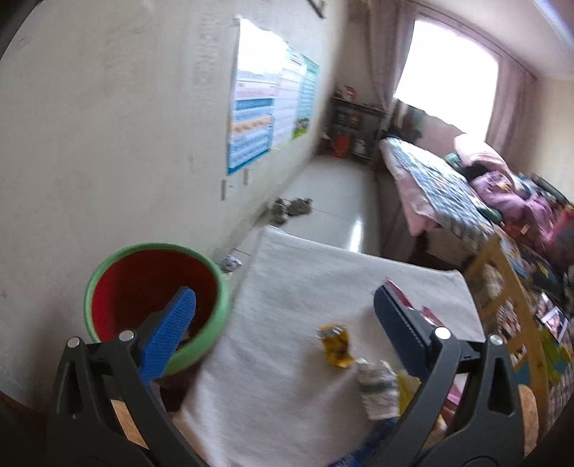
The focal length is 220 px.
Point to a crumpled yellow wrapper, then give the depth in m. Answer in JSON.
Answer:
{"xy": [336, 345], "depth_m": 0.265}

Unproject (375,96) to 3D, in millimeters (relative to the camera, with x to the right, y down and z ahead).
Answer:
(1132, -1648, 2284)

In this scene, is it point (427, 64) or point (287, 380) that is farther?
point (427, 64)

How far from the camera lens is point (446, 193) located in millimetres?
827

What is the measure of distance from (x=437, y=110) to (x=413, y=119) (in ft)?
1.395

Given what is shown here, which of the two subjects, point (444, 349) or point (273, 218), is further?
point (273, 218)

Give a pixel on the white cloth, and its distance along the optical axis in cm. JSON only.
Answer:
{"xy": [287, 287], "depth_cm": 36.4}

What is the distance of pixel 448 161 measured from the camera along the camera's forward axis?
1734mm

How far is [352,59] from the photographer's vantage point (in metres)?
2.110

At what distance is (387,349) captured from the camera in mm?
282

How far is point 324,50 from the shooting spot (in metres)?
1.359

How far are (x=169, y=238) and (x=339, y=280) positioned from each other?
48.8 centimetres

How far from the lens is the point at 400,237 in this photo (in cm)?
87.2

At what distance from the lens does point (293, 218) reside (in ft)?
4.383

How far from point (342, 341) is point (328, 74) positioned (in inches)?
87.22

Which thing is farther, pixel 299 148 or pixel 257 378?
pixel 299 148

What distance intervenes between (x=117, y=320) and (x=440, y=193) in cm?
115.5

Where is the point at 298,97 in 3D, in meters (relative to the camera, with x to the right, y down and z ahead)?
(0.081, -0.815, 1.226)

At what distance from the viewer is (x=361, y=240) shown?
4.166ft
